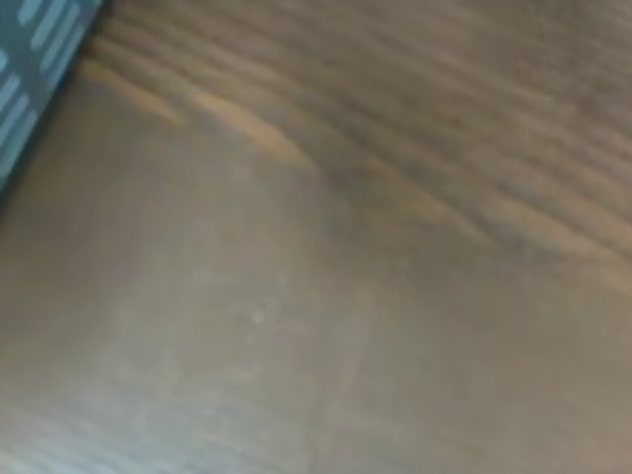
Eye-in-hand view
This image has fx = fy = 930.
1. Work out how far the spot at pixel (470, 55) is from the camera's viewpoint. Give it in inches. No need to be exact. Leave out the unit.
16
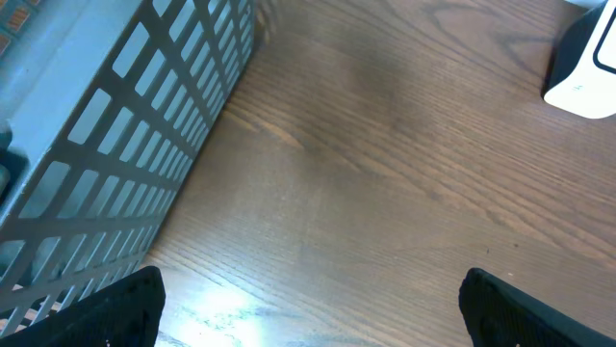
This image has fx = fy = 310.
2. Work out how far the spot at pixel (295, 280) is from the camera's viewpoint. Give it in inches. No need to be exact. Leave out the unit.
14
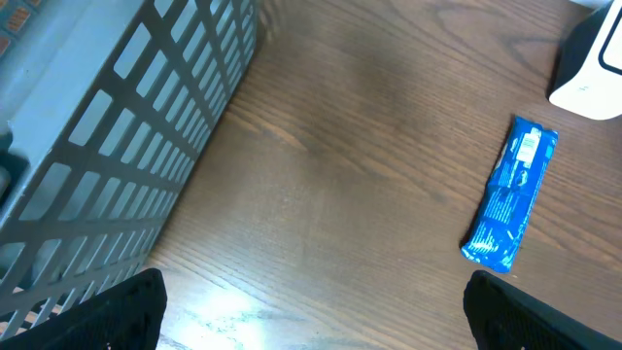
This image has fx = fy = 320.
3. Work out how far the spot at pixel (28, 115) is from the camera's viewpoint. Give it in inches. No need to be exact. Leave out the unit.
4
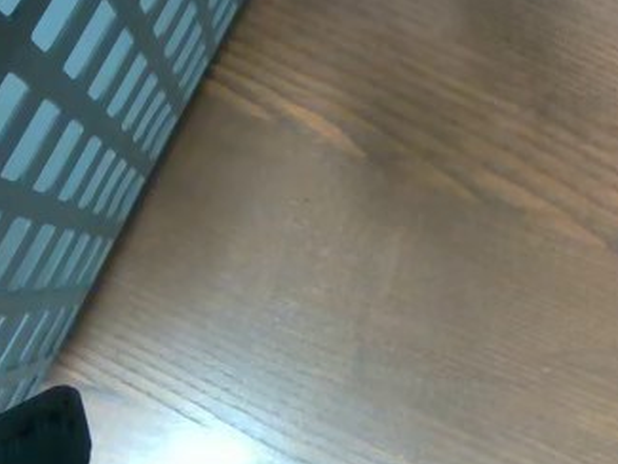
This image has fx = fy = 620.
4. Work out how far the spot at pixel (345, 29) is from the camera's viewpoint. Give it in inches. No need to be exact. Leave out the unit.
15
